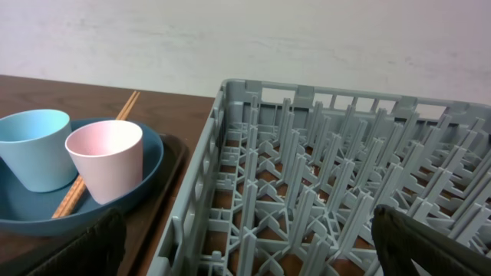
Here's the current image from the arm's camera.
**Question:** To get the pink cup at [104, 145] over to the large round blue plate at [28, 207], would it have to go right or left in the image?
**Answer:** left

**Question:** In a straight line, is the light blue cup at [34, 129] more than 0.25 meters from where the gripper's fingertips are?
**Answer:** yep

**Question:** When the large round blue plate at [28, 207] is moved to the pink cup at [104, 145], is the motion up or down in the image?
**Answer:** up

